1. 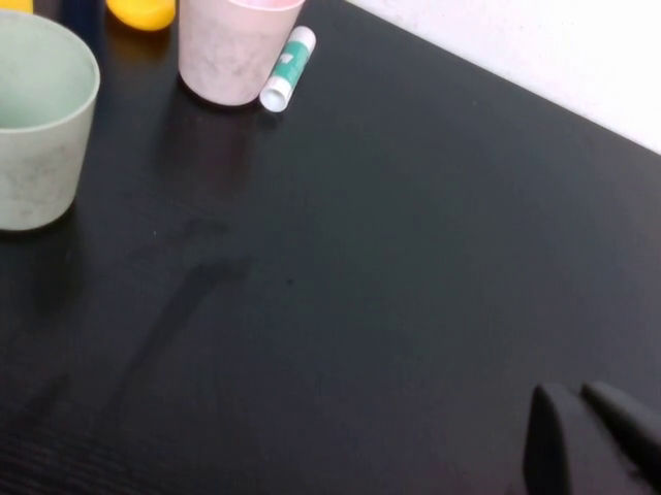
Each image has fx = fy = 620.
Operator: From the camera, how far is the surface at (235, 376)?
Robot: 32.1 cm
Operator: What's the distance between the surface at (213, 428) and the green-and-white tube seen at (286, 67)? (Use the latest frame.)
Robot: 28.3 cm
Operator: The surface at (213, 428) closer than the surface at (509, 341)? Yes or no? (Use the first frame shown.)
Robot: yes
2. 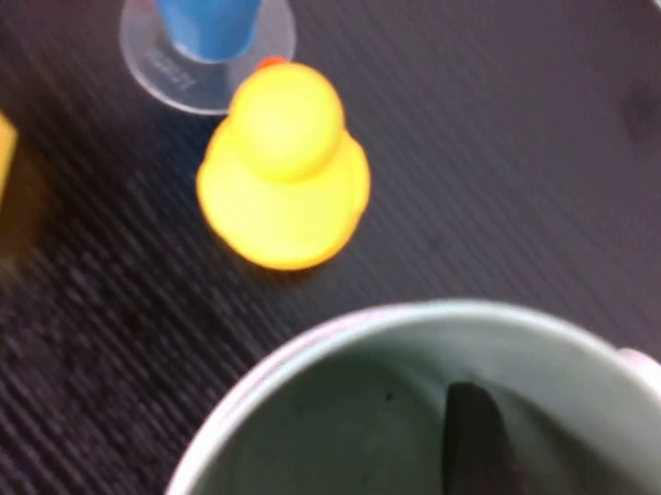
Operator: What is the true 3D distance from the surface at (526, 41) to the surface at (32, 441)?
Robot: 22.4 cm
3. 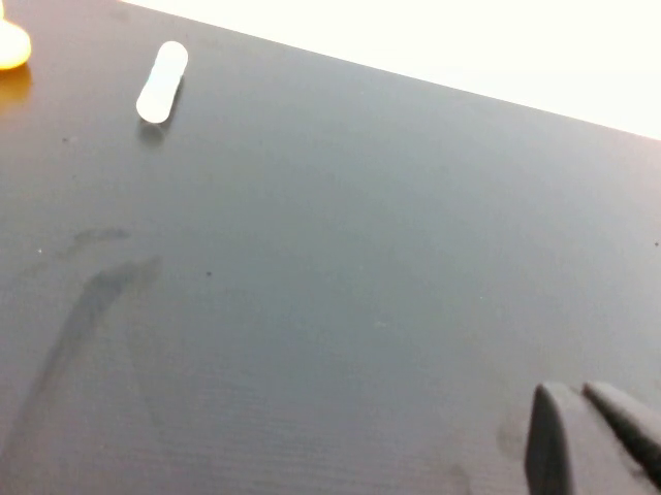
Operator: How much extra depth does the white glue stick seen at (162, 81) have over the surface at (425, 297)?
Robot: 8.6 cm
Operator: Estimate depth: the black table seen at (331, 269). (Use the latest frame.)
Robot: 35.2 cm
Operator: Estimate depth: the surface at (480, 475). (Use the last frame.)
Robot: 27.2 cm
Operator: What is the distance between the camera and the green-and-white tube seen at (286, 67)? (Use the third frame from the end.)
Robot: 47.1 cm
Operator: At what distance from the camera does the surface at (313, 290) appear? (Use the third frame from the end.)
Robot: 37.1 cm
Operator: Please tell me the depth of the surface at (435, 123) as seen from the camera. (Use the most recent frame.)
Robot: 53.9 cm
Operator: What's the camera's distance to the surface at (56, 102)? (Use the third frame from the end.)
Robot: 33.4 cm
